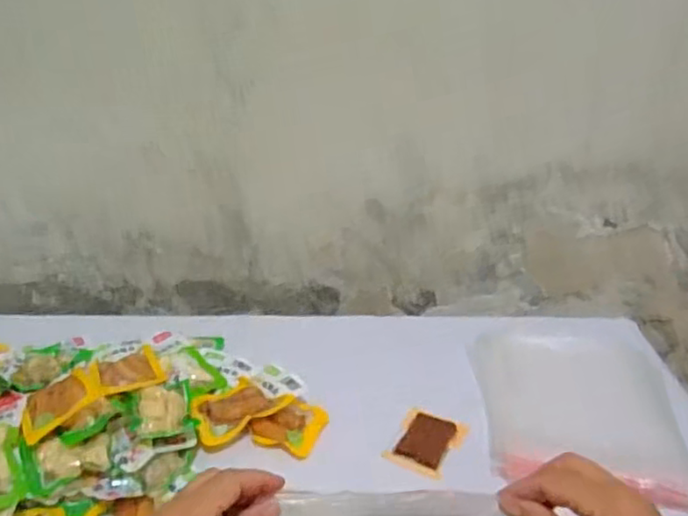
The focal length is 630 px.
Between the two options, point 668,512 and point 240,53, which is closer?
point 668,512

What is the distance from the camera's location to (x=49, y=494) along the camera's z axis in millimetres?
583

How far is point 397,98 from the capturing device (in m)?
0.972

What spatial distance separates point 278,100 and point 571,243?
52.0cm

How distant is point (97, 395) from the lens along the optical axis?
660 mm

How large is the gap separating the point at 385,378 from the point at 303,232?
0.333 m

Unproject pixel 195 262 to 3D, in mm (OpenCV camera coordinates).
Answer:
(-258, 7, 1076)

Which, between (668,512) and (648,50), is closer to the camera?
(668,512)

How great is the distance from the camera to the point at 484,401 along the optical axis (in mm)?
757

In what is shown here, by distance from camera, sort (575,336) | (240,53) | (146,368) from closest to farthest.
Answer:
(146,368) < (575,336) < (240,53)

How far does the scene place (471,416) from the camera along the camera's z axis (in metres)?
0.740

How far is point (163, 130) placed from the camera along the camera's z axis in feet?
3.270

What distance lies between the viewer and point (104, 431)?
64.2 cm

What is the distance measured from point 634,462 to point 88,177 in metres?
0.880

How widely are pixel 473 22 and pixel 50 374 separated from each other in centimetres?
73.3

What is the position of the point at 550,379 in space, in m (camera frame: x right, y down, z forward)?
(0.239, 0.143, 0.767)

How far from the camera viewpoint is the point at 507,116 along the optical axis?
3.189 ft

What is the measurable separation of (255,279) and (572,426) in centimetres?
57.1

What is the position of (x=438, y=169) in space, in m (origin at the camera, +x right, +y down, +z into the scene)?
(0.144, -0.139, 1.012)

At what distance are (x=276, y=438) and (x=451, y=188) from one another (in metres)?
0.513

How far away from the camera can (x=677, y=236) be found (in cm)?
104.3

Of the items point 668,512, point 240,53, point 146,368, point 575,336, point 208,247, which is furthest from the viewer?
point 208,247

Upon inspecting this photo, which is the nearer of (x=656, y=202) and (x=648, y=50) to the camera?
(x=648, y=50)
